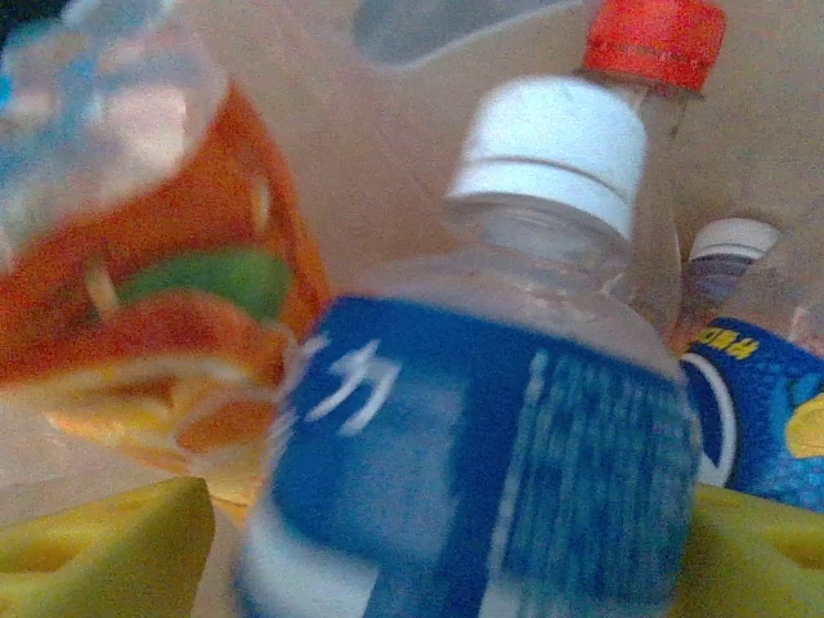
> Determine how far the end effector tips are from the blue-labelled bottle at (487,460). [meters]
The blue-labelled bottle at (487,460) is 0.038 m away.
